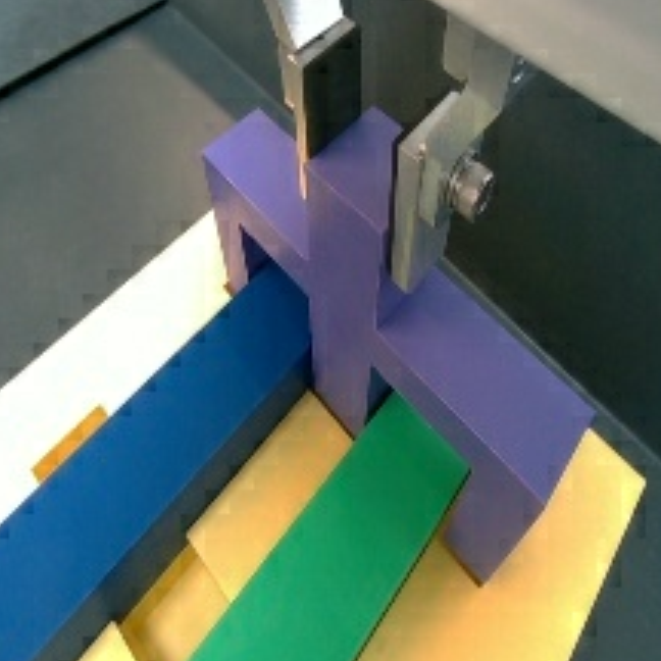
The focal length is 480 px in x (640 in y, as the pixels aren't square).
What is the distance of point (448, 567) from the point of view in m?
0.189

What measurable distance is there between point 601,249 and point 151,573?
249mm

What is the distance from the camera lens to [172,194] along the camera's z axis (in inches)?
13.40

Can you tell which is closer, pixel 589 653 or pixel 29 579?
pixel 29 579

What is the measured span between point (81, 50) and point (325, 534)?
0.395 m

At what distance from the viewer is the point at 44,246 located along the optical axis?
31.8 cm

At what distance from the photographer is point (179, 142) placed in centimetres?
36.2

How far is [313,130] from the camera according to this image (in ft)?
0.465

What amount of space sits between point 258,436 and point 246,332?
1.30 inches

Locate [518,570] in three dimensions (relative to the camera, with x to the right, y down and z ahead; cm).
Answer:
(7.5, 7.2, 18.9)

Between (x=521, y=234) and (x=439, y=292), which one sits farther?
(x=521, y=234)

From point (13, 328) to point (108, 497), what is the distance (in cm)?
17.1

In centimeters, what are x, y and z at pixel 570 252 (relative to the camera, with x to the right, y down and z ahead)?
(13.7, -3.3, 26.6)

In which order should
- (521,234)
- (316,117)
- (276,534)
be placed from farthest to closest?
(521,234), (276,534), (316,117)

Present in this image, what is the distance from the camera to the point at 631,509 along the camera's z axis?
201 mm

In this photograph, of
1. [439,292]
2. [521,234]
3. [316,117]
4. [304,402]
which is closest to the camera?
[316,117]

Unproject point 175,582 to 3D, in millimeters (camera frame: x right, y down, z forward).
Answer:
(-66, 81, 206)

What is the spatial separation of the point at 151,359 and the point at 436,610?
149 mm

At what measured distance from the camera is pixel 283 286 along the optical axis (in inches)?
8.29

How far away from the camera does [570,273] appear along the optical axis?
0.270m

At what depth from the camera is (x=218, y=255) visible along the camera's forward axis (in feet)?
0.822

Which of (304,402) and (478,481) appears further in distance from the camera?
(304,402)

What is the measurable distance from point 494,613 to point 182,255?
0.627ft
